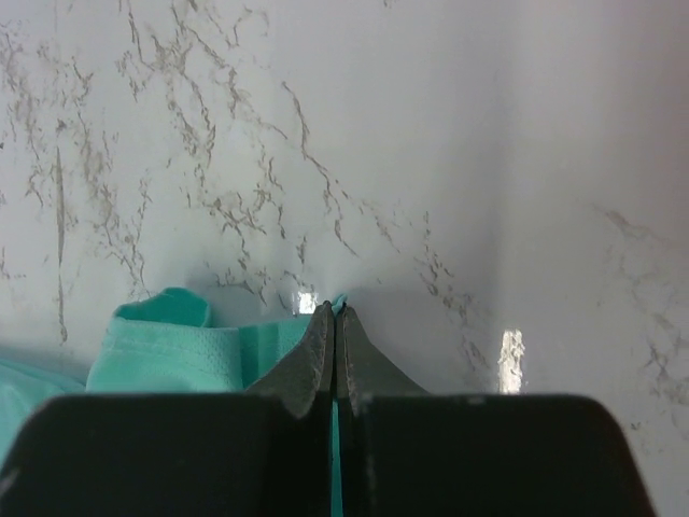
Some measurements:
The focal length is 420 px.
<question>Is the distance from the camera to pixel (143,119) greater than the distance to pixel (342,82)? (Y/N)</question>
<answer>Y</answer>
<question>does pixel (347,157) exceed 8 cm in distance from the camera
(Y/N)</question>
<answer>Y</answer>
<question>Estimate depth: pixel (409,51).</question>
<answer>Somewhere near 14.5 cm.</answer>
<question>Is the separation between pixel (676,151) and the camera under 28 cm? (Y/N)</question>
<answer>Y</answer>
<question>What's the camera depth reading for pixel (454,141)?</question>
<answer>Somewhere near 14.2 cm.</answer>
